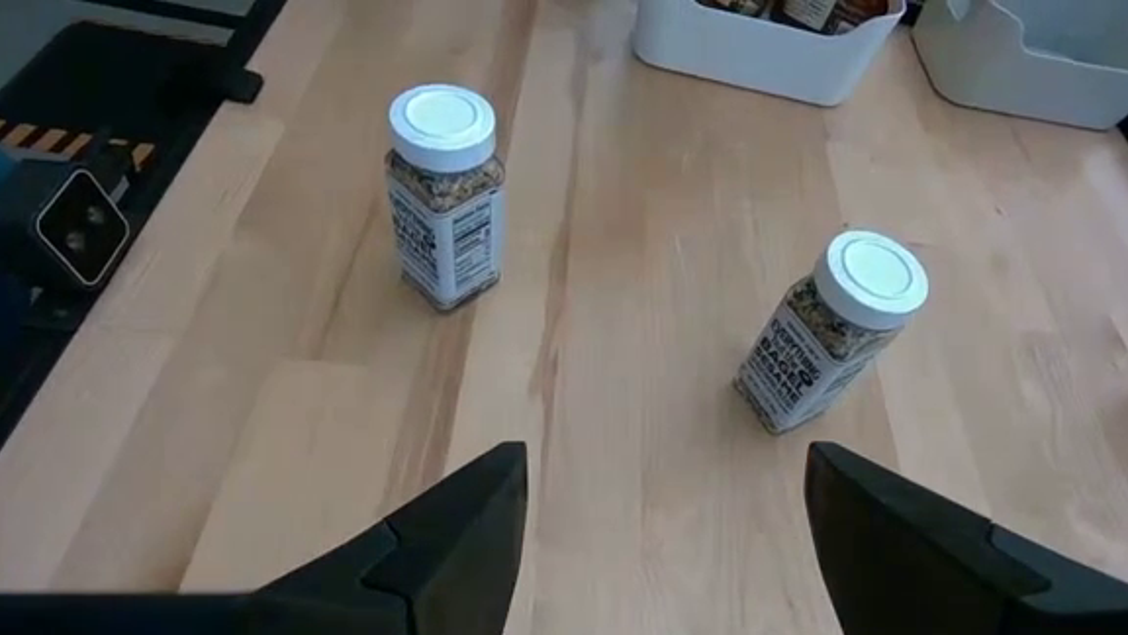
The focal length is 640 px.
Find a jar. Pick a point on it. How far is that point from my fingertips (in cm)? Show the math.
Where the fingertips would meet: at (665, 463), depth: about 10.9 cm
Jar: at (848, 306), depth: about 25.8 cm
Ahead = object depth - fingertip depth = 25.8 - 10.9 = 14.9 cm
Right of the fingertips: about 8.9 cm
Down from the fingertips: about -3.8 cm
Straight-line distance = sqrt(ahead^2 + right^2 + down^2) = sqrt(14.9^2 + 8.9^2 + (-3.8)^2) = 17.8 cm
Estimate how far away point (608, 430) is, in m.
0.321
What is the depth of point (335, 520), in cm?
27.4
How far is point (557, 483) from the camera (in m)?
0.301
